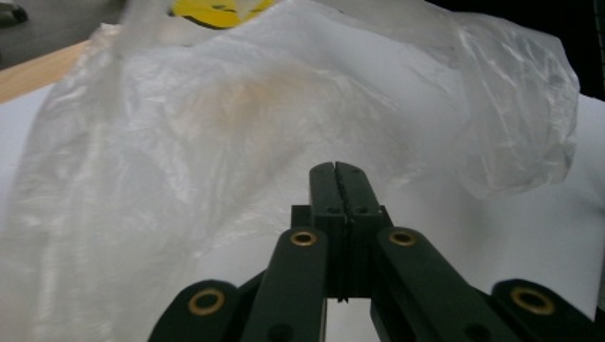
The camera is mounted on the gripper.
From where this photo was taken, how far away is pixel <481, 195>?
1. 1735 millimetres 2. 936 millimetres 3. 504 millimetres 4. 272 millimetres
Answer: 4
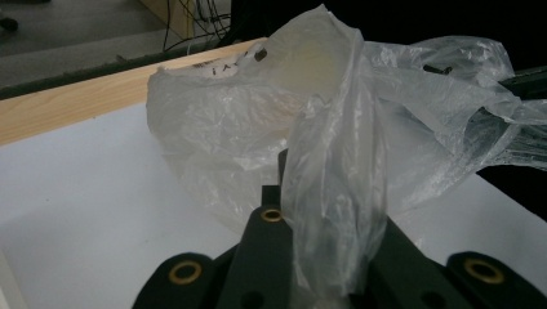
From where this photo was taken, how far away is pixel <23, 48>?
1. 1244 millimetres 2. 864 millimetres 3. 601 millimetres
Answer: 1
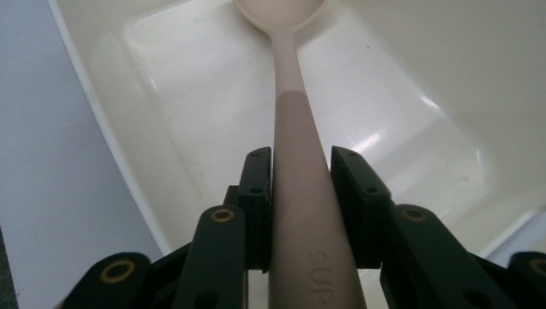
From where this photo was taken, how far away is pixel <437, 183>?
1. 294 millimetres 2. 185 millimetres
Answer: 2
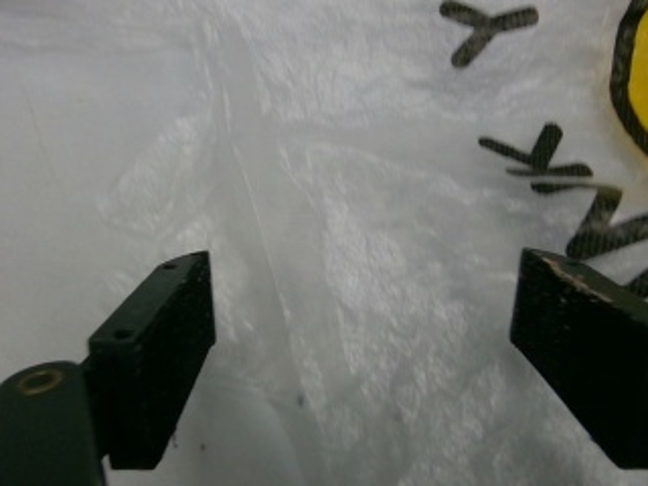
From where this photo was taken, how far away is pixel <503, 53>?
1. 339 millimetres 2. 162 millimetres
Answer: 2
